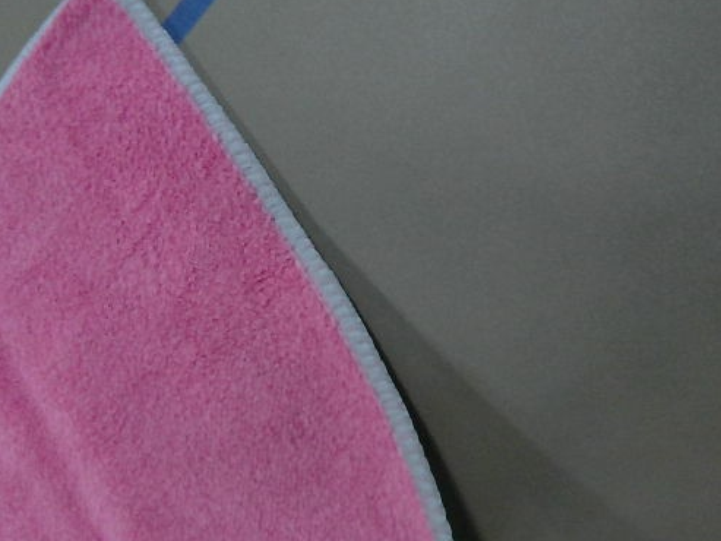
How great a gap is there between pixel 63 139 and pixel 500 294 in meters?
0.16

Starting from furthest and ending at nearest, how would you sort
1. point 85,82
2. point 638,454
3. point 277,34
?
point 85,82 > point 277,34 > point 638,454

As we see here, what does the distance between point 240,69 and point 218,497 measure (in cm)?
13.2

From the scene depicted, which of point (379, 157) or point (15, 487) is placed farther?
point (15, 487)

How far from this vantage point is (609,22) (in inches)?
6.51

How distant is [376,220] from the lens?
0.19m

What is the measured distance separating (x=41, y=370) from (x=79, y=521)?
0.05 m

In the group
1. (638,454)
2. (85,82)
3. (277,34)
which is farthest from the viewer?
(85,82)

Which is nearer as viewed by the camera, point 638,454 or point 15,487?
point 638,454

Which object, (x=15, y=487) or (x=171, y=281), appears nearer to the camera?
(x=171, y=281)

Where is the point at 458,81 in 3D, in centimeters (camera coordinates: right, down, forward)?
(2.7, -5.1, 18.2)

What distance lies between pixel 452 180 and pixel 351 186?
30 millimetres

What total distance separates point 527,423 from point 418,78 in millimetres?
98

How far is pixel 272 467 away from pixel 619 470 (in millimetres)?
97

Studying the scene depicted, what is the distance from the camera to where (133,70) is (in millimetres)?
229

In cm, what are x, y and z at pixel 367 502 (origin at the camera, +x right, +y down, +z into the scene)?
(0.2, 6.4, 18.7)

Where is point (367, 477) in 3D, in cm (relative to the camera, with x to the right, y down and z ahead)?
(0.2, 5.7, 18.7)

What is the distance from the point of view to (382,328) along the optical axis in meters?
0.19

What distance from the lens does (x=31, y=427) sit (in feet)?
0.81

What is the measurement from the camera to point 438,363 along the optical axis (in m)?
0.18

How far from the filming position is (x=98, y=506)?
8.96 inches

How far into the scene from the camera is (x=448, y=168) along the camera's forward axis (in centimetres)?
18.3

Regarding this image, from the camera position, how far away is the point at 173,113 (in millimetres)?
222
